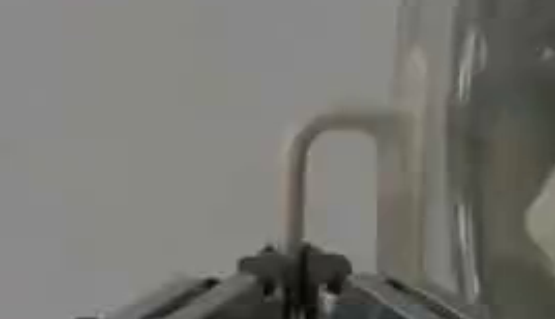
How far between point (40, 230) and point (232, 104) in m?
0.18

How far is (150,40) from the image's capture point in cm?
51.0

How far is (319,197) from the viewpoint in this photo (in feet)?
1.77

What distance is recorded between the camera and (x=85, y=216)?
20.86 inches

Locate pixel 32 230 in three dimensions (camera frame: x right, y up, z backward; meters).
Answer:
(-0.190, -0.054, -0.529)

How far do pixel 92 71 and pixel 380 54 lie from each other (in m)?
0.22

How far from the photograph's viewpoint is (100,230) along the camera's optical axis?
0.53 metres

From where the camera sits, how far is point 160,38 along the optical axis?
51.0cm

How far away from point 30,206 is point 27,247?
3.3 cm

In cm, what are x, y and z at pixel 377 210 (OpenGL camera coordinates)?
(7.8, -3.8, -54.2)

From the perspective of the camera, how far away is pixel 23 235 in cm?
52.9

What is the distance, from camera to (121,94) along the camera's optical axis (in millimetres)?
515

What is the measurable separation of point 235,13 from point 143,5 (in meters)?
0.07

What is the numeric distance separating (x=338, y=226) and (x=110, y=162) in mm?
183

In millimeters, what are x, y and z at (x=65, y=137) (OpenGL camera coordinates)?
(-162, 17, -518)

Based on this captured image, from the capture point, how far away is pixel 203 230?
537 mm

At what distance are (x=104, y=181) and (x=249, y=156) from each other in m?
0.11

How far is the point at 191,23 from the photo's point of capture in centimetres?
51.0
